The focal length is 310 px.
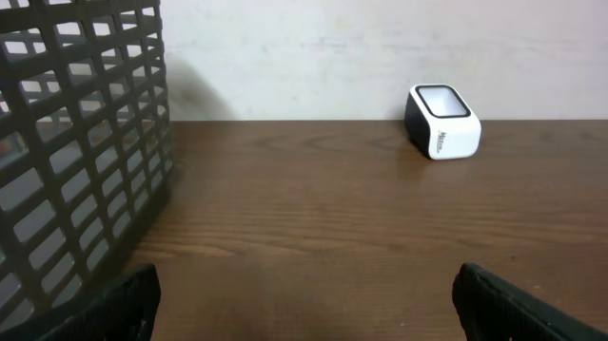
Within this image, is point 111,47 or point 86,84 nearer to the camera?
point 86,84

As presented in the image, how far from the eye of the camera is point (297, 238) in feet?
1.125

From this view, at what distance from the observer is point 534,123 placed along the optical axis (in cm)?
62.6

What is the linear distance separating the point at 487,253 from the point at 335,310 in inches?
7.11

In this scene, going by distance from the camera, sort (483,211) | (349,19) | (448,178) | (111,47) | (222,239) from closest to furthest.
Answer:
(111,47), (222,239), (483,211), (448,178), (349,19)

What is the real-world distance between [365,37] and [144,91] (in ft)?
1.312

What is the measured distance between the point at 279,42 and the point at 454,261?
0.444 metres

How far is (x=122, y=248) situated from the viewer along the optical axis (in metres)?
0.296

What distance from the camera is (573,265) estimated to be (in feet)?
1.025

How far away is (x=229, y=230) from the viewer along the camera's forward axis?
0.353 metres

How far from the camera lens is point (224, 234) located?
0.348 metres

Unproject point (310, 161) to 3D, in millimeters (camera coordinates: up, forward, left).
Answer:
(13, 486, -11)

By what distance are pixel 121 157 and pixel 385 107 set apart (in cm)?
49.1

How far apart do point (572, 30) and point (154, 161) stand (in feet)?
2.392

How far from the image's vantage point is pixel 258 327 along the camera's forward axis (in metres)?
0.256

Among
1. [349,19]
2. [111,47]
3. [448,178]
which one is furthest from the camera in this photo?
[349,19]

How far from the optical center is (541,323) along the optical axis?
0.196 ft

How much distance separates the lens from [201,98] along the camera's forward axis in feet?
1.951

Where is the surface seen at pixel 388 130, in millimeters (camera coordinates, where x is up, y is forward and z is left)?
(76, 586, -161)

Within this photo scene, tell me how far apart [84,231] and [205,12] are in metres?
0.428

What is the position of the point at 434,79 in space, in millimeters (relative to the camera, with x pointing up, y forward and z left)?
(176, 591, -251)

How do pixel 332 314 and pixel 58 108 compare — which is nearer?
pixel 58 108

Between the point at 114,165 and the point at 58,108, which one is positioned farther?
the point at 114,165
